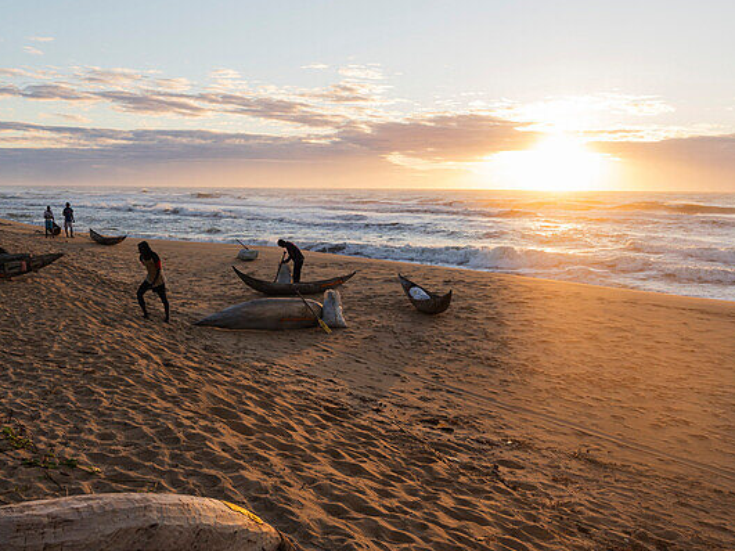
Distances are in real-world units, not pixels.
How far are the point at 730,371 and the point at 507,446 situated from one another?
6.60 metres

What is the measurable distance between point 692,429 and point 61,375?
915 centimetres

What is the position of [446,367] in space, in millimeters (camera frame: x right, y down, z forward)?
(1422, 1661, 11515)

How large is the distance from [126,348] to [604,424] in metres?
7.70

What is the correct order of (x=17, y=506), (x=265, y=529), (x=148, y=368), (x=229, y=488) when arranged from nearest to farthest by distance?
(x=17, y=506)
(x=265, y=529)
(x=229, y=488)
(x=148, y=368)

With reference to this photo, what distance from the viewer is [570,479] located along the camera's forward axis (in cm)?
741

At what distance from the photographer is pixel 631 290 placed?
2116 centimetres

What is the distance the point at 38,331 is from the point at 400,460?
7013 millimetres

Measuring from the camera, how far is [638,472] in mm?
7818

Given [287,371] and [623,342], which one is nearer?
[287,371]

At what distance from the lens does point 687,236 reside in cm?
3919

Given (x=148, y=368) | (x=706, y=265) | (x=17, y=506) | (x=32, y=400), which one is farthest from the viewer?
(x=706, y=265)

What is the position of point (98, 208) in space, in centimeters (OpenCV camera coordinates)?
(-3296, -831, 6706)

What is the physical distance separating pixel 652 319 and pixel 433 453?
438 inches

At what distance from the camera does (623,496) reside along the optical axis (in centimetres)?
717

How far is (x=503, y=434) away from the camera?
8564mm

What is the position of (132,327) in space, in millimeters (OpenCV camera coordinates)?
(-4780, 991, 11452)

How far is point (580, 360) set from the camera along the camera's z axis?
12.4 meters

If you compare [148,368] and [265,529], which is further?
[148,368]

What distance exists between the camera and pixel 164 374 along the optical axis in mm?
8867

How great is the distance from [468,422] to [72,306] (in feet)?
29.1

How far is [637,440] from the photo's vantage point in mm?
8762

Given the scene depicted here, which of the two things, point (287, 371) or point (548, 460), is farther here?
point (287, 371)
